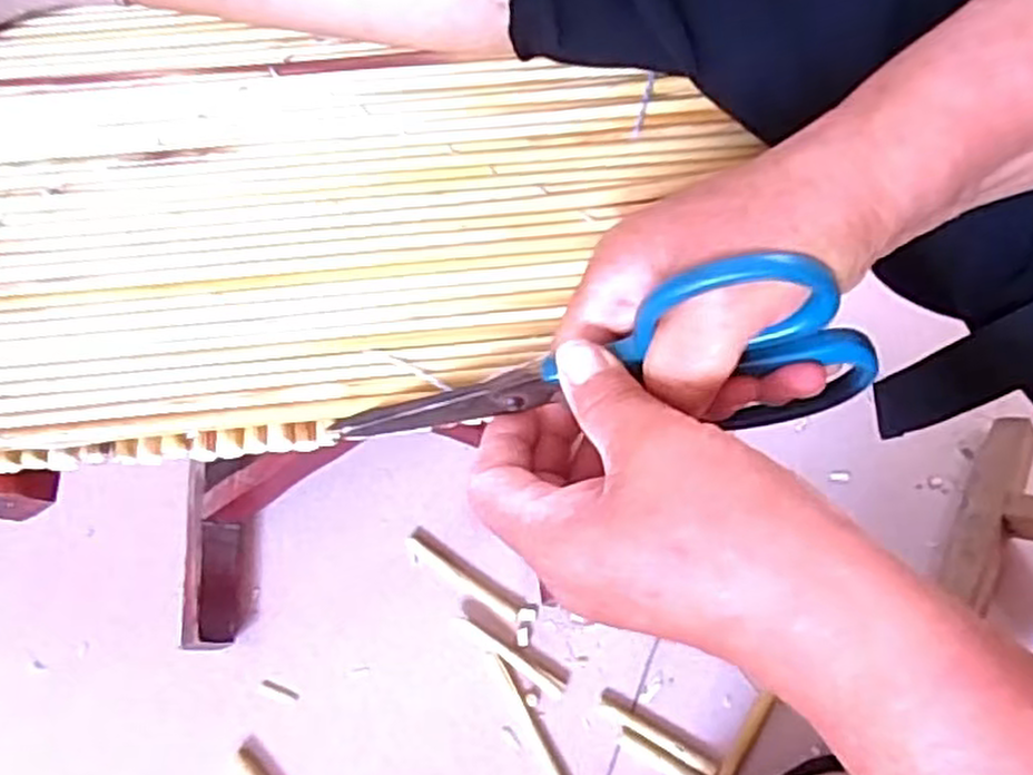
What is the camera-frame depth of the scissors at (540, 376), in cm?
28.5
